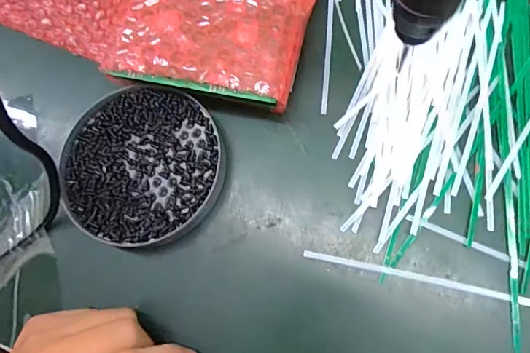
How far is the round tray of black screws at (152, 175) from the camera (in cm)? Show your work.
Opposite edges: (58, 166), (223, 166)
Actual span ≈ 11.7 cm
Span in pixels = 223 - 58 = 165 px
Focal length ≈ 420 px
Depth = focal length × actual span / span in pixels = 420 × 11.7 / 165 = 29.8 cm
